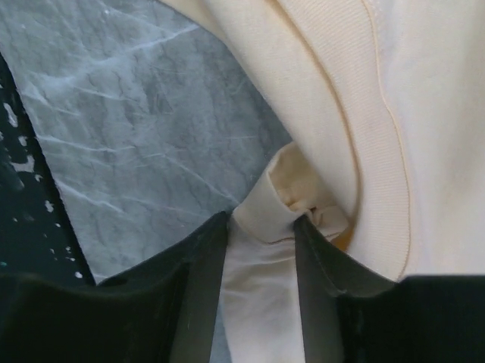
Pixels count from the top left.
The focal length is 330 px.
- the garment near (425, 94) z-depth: 0.128 m.
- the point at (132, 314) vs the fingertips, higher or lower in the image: Lower.
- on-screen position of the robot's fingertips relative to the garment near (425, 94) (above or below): Below.
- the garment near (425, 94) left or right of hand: Right.
